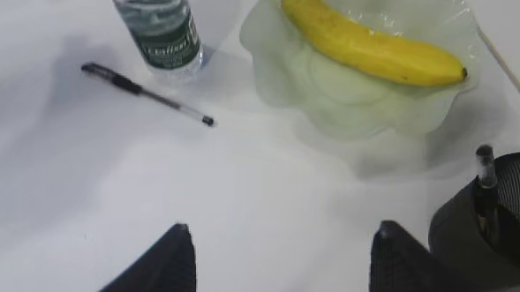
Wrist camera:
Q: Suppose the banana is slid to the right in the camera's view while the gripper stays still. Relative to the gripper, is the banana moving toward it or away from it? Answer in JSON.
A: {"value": "away from it"}
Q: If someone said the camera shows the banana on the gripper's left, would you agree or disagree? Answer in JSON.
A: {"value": "disagree"}
